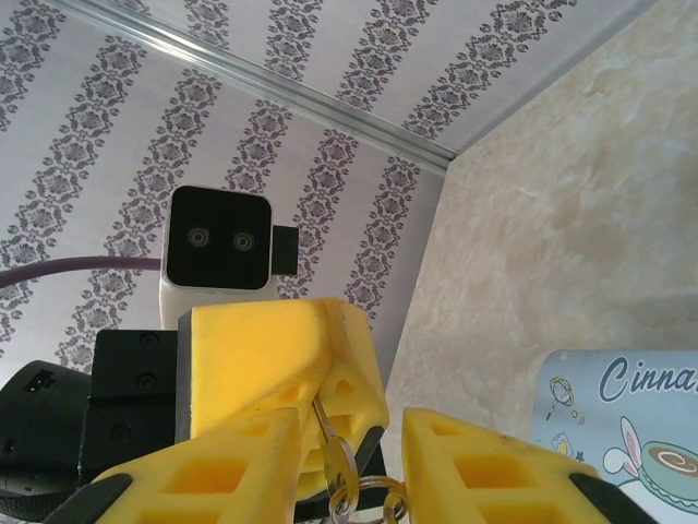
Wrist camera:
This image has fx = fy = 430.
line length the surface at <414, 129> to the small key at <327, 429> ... 30.5 in
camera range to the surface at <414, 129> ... 31.7 in
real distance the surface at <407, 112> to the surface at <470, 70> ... 6.4 in
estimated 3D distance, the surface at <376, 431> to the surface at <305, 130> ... 29.7 in
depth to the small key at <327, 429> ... 3.9 in
